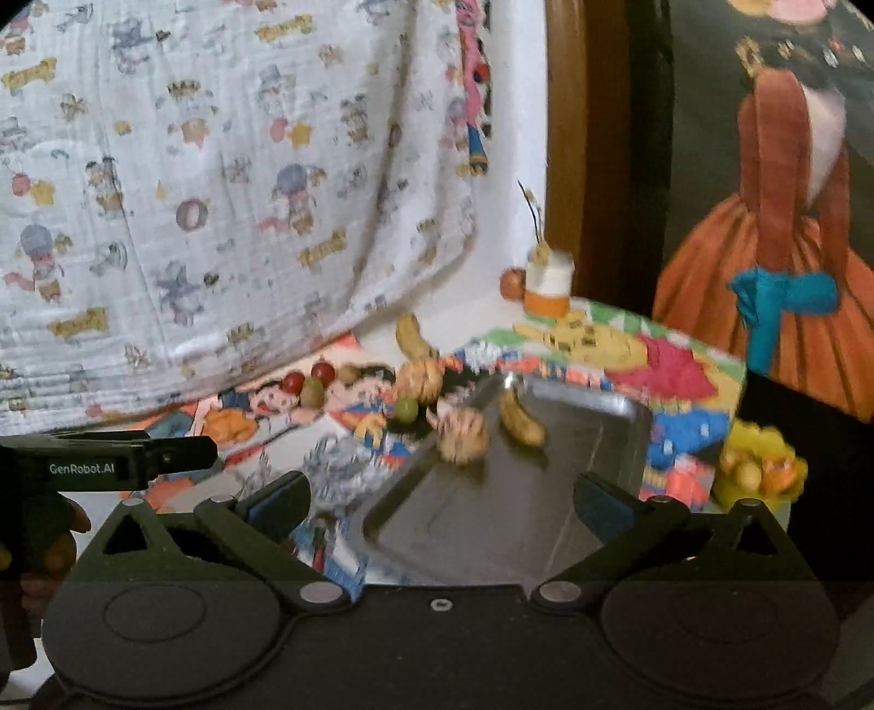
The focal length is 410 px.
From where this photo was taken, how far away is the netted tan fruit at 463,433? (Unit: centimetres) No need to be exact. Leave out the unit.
35
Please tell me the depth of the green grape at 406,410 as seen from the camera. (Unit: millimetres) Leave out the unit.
429
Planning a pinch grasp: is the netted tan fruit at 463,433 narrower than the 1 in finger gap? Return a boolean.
false
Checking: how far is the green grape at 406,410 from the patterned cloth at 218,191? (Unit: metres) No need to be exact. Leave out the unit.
0.31
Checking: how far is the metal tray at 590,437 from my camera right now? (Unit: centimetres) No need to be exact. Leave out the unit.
40
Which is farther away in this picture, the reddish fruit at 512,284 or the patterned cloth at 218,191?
reddish fruit
